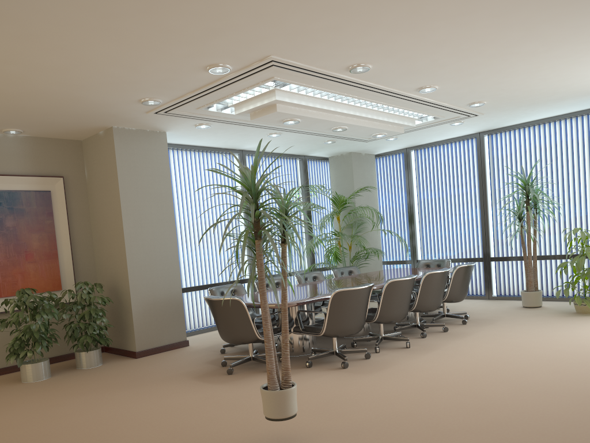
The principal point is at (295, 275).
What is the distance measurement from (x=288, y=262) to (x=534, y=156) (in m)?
4.73

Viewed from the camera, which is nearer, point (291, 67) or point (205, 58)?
point (205, 58)

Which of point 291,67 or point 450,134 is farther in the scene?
point 450,134

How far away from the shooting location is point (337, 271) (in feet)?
28.1

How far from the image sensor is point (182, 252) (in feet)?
27.0

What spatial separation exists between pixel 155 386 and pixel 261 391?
2.24 meters

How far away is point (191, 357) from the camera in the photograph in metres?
6.51

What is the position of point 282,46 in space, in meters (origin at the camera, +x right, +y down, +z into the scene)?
(-0.11, -1.95, 4.34)

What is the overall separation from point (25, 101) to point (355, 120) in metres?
3.93

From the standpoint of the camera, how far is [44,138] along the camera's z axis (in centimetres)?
684

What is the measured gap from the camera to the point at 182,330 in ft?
23.8

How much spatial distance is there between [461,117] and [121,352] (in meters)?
6.05

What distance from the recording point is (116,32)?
380 centimetres

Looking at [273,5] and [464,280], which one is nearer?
[273,5]

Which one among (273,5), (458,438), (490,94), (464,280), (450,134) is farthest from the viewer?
(450,134)

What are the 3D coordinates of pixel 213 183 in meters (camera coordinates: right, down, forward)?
(-1.39, -1.57, 8.68)

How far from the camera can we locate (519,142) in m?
8.84

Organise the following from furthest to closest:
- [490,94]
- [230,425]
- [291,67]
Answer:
[490,94] → [291,67] → [230,425]

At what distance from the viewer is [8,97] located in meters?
5.06

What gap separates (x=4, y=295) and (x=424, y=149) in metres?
7.77

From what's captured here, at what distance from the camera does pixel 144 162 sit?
6.87 m

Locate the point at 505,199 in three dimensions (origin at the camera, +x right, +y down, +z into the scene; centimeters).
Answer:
(378, -137, 911)

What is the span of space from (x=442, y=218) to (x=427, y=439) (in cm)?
723
